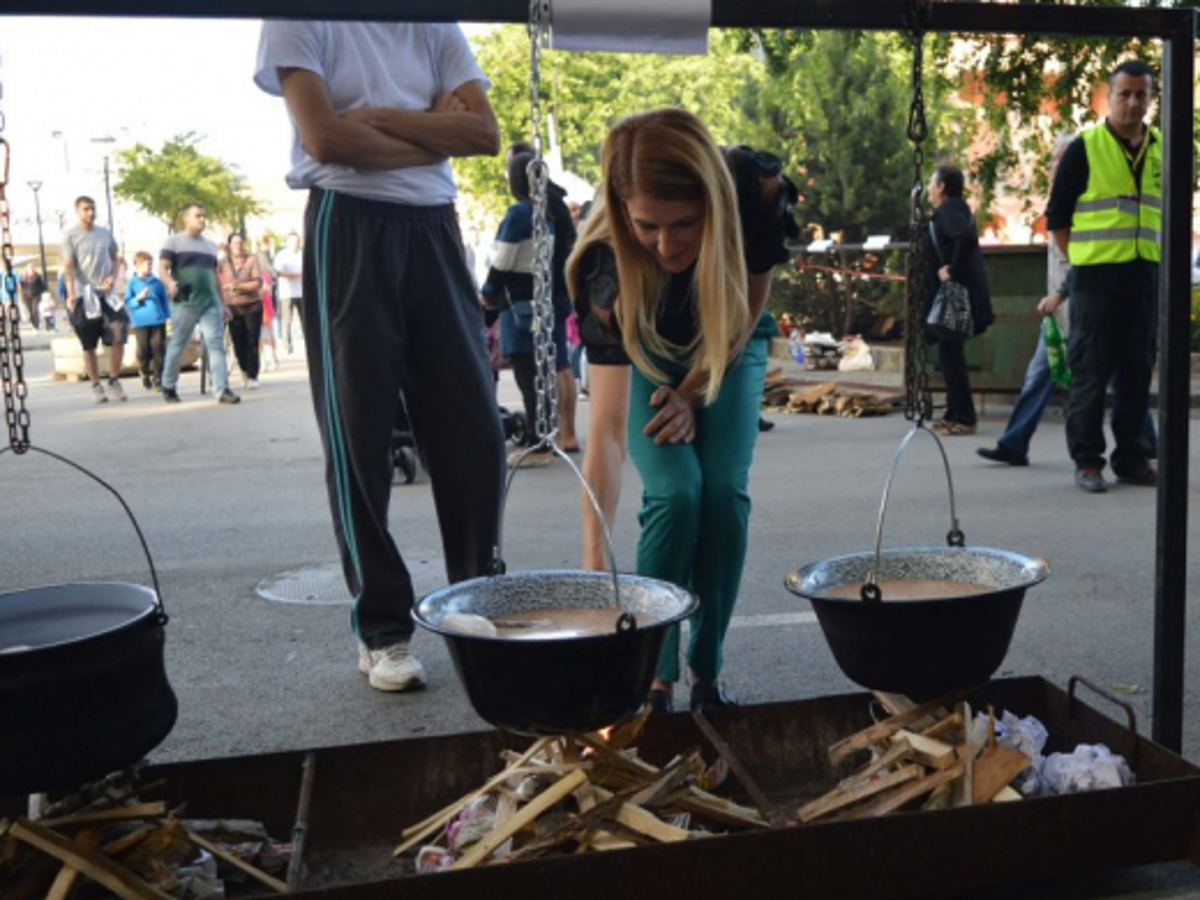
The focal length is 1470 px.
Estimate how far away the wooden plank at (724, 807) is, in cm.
300.2
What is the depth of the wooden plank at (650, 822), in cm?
282.6
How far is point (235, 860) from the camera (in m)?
2.86
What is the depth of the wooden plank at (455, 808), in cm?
309.4
